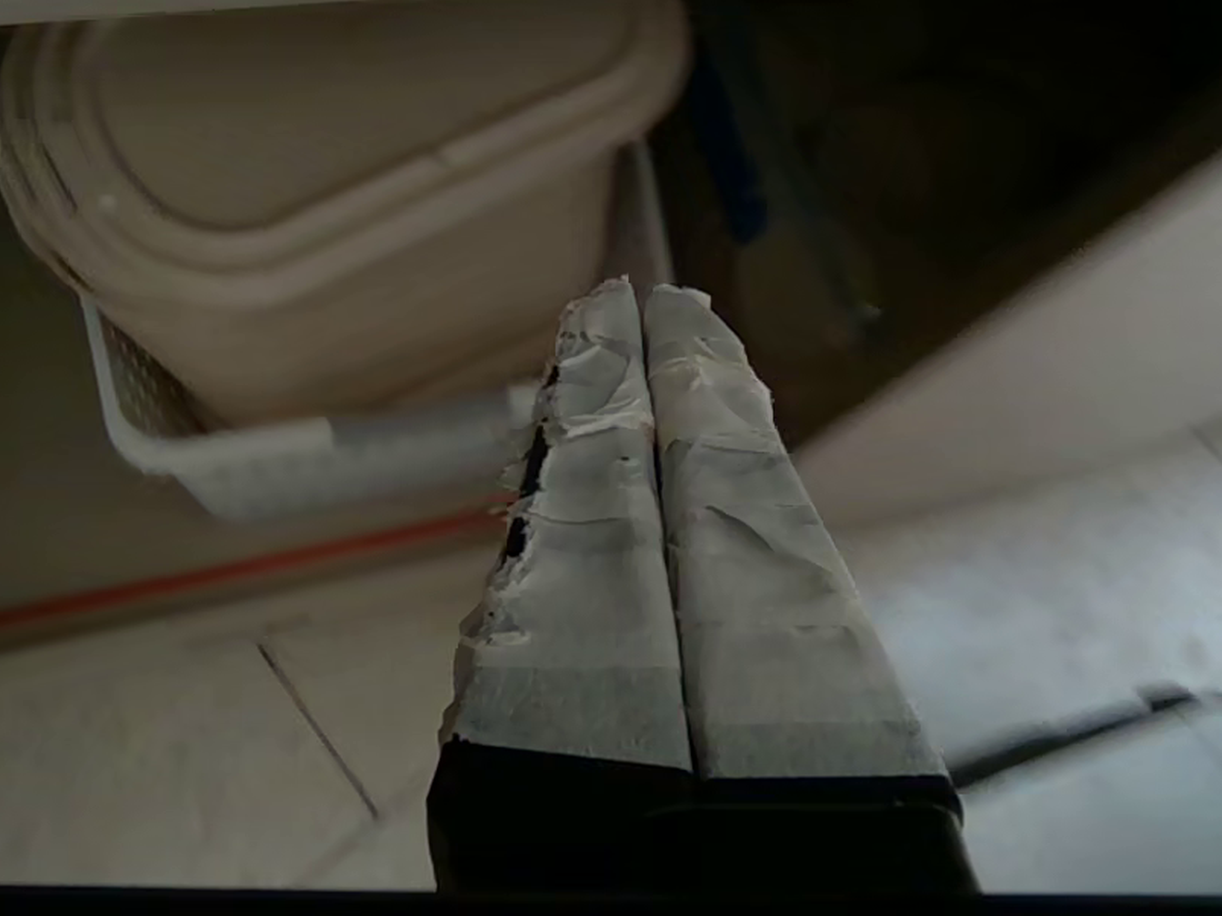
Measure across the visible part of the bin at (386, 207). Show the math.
Actual size ≈ 22.2 cm
Edge pixels: (20, 232), (609, 192)
Size in the image = √((609 - 20)² + (232 - 192)²) = 590 px
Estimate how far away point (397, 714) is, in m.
0.650
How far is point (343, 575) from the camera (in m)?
0.563
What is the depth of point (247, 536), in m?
0.576
